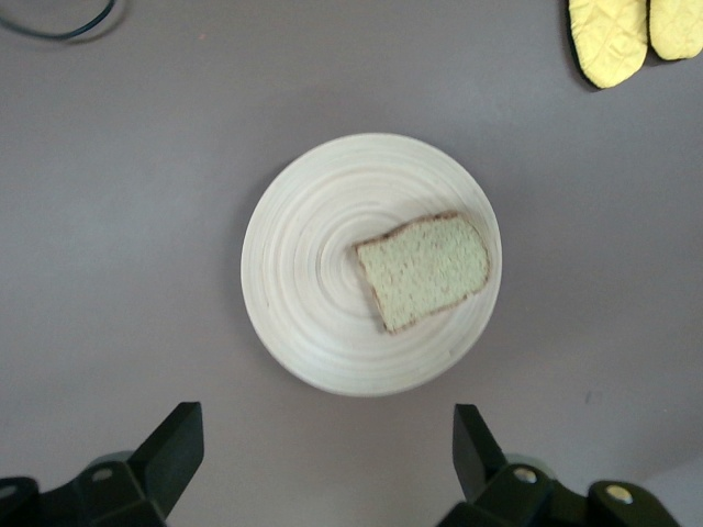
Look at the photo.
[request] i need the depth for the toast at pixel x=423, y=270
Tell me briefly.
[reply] Somewhere near 500 mm.
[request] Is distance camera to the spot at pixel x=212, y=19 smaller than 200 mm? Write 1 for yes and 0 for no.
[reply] 0
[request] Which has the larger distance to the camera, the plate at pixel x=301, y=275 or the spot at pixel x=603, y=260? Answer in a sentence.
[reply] The spot at pixel x=603, y=260 is more distant.
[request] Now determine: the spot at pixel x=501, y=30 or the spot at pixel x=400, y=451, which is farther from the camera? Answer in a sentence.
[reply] The spot at pixel x=400, y=451 is farther.
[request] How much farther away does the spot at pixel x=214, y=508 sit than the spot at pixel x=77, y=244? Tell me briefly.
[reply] Just about 86 mm.
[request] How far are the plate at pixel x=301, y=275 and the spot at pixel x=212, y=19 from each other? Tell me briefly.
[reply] Just about 289 mm.
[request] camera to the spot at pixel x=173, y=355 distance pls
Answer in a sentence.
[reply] The depth is 503 mm.
